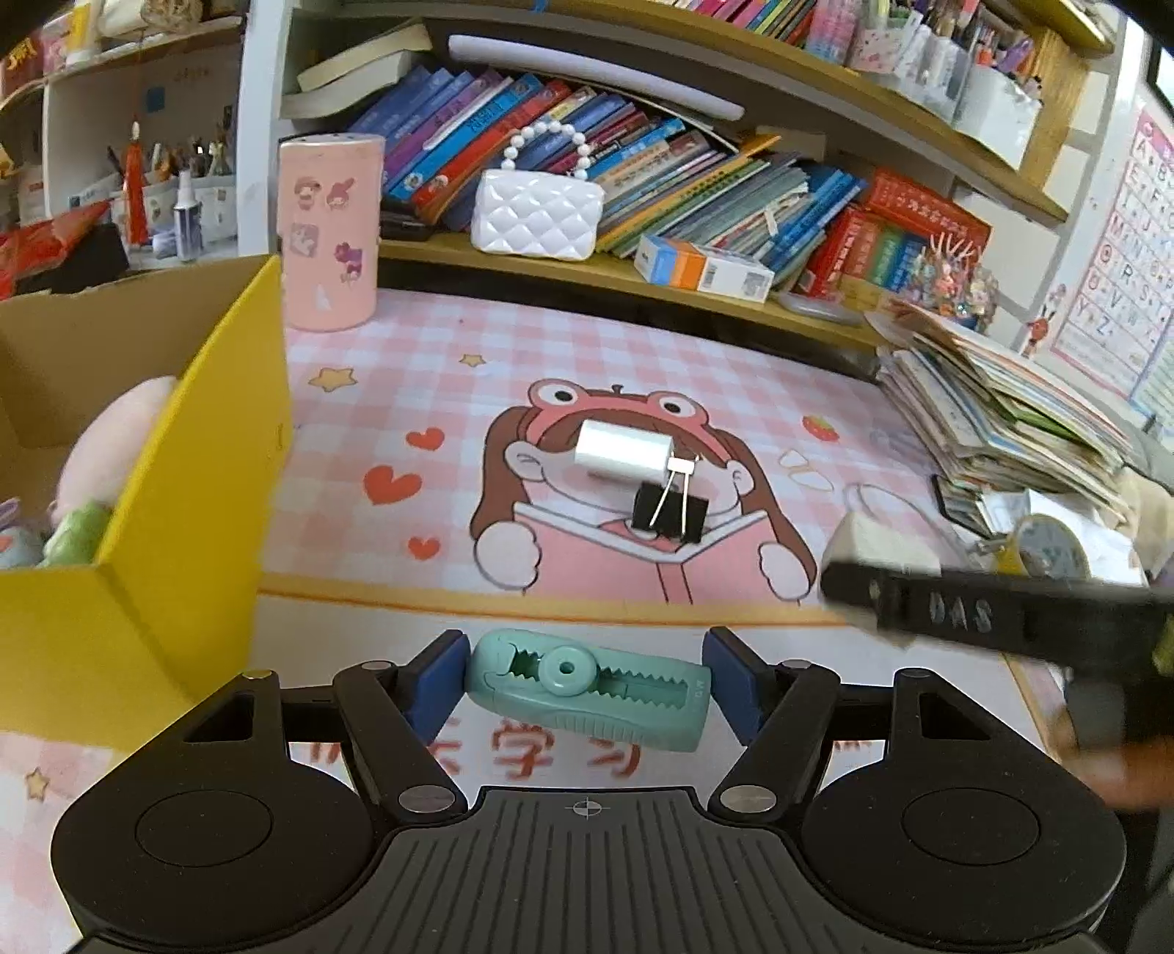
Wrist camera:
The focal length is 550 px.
**Judging by the image, how wide do you think the teal correction tape dispenser at (x=591, y=694) is, in metres? Answer in JSON.**
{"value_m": 0.021}

**Is it the black binder clip at (x=668, y=514) or the pink checked desk mat at (x=661, y=346) that's closer to the camera? Answer in JSON.**
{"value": "black binder clip"}

**What's the z-distance of the white charger plug at (x=622, y=452) from the camera, in metres? Answer in JSON.**
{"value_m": 0.293}

**Camera-to-teal correction tape dispenser at (x=591, y=694) range, in metres? Answer in JSON.**
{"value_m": 0.123}

